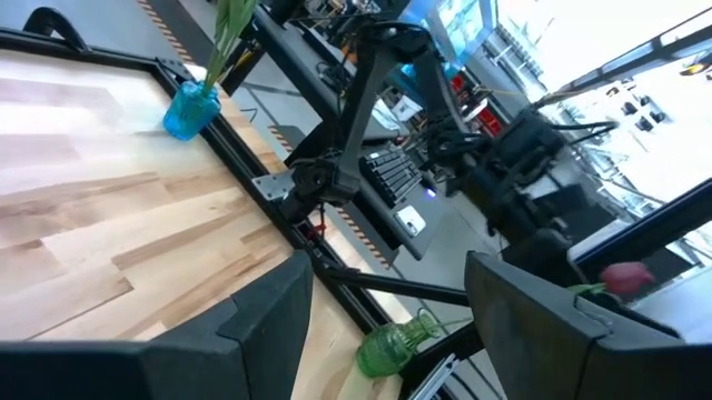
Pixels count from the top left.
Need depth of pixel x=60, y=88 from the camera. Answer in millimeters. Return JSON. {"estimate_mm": 483}
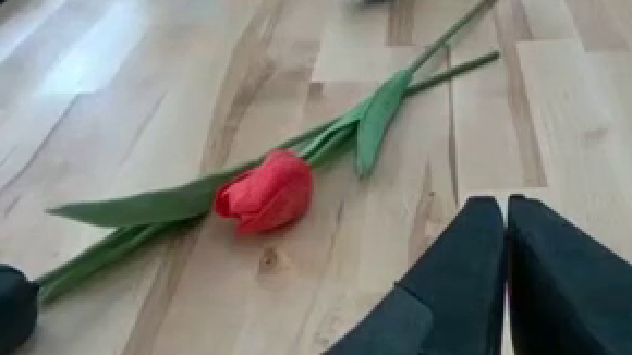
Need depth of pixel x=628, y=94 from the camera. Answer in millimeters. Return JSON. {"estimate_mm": 388}
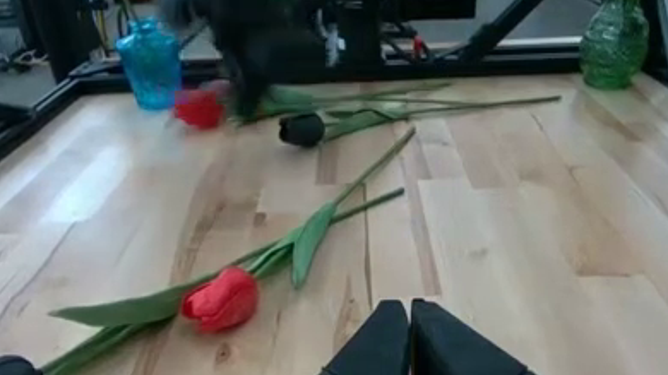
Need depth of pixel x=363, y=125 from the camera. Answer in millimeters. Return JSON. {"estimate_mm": 592}
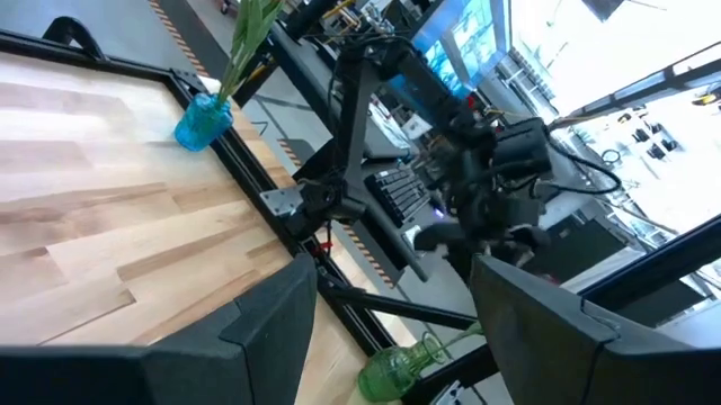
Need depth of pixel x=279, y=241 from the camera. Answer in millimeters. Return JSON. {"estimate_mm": 646}
